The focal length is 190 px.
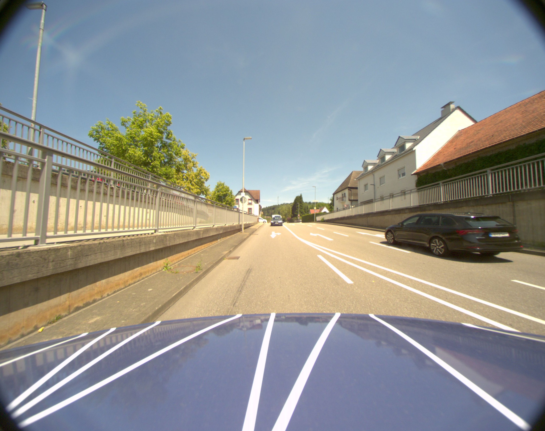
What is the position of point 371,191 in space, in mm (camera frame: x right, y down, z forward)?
(15775, -4156, 30943)

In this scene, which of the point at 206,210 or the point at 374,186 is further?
the point at 374,186

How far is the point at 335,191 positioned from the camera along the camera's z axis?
46.6 meters

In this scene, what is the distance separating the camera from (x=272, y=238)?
14009 millimetres

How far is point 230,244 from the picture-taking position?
10.4m

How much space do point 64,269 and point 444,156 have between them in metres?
26.7

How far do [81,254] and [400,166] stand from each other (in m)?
29.3

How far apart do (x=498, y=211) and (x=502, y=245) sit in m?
5.47

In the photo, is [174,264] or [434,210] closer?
[174,264]

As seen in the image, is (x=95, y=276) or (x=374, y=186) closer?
(x=95, y=276)

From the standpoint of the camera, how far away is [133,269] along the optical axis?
3986mm

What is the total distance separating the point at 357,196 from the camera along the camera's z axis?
1505 inches

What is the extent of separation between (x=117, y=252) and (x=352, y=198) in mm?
39324

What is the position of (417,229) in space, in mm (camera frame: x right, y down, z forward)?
(5575, 450, 7415)

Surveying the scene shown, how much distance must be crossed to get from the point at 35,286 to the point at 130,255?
153cm

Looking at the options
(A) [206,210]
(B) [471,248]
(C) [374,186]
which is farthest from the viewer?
(C) [374,186]

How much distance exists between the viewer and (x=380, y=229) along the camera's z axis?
16.9 m

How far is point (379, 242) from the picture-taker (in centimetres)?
1051

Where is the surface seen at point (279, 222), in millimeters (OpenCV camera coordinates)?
(820, 760, 28789)

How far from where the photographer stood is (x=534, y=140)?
39.8 ft

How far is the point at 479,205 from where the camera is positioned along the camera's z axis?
29.1 ft

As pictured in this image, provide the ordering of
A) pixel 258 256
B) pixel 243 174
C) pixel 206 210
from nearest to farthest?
pixel 258 256
pixel 206 210
pixel 243 174

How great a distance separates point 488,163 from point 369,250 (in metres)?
14.3
